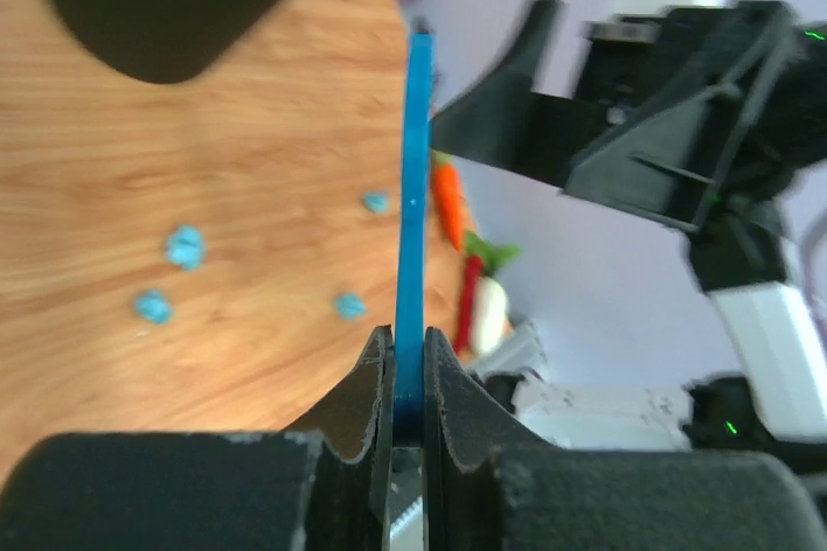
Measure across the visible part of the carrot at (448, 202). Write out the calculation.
Physical size ≈ 13.4 cm
Endpoints: (444, 164), (453, 245)
Size in the image = √((453 - 444)² + (245 - 164)²) = 81 px
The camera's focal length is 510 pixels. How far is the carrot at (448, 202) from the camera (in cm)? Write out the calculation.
Distance = focal length × physical size / size in the image = 510 × 13.4 / 81 = 84.4 cm
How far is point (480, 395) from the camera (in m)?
0.095
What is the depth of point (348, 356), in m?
0.649
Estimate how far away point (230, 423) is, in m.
0.525
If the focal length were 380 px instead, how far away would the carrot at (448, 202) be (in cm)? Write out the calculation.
Distance = focal length × physical size / size in the image = 380 × 13.4 / 81 = 62.9 cm
